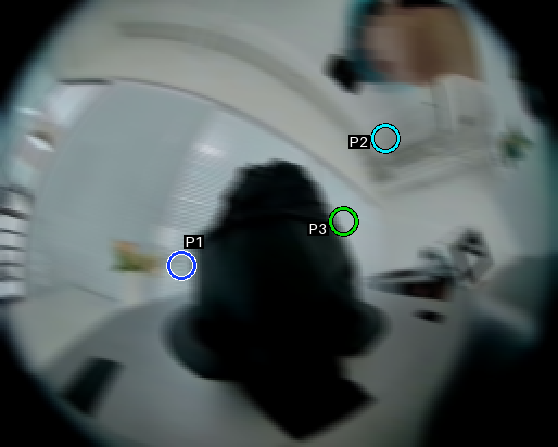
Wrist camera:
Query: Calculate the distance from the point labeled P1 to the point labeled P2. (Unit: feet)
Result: 11.5 feet
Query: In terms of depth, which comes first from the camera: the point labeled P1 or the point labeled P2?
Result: The point labeled P1
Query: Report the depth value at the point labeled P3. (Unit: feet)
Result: 5.0 feet
